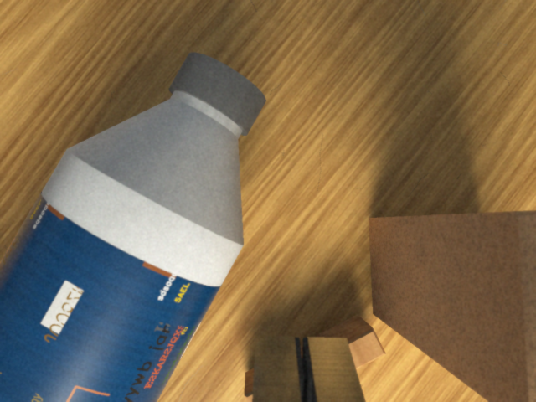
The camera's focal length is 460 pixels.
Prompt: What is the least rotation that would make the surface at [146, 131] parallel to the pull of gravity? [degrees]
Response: 50

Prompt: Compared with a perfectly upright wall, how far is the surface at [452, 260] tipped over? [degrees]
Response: 0

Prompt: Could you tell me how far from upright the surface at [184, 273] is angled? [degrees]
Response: 48

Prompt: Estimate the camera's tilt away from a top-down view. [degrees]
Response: 3

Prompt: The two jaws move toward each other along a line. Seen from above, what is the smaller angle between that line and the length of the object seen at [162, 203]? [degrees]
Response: 63

